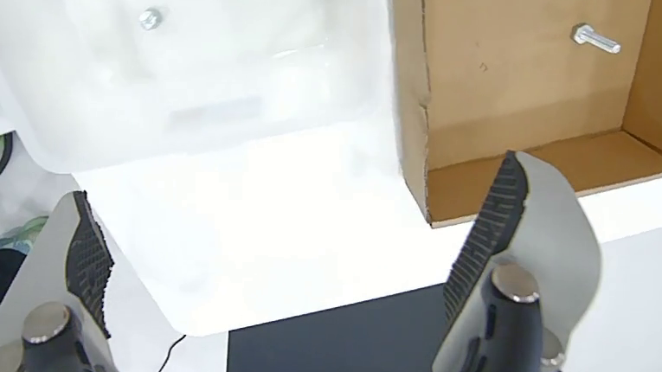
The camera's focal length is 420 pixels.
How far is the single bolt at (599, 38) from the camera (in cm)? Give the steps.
Physical size ≈ 3.6 cm
Edge pixels: (572, 31), (621, 45)
Size in pixels = √((621 - 572)² + (45 - 31)²) = 51 px
Depth = focal length × physical size / size in pixels = 420 × 3.6 / 51 = 29.6 cm
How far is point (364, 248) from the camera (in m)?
0.42
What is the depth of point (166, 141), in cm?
24.0
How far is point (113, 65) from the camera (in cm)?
29.7
